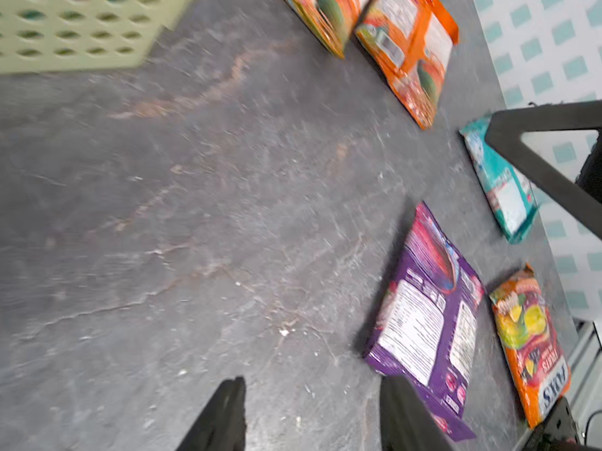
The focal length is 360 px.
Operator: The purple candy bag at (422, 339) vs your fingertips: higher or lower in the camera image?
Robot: Higher.
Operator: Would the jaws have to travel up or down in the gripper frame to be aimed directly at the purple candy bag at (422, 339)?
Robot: Down.
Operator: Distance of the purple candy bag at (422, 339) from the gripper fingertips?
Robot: 24.4 cm.
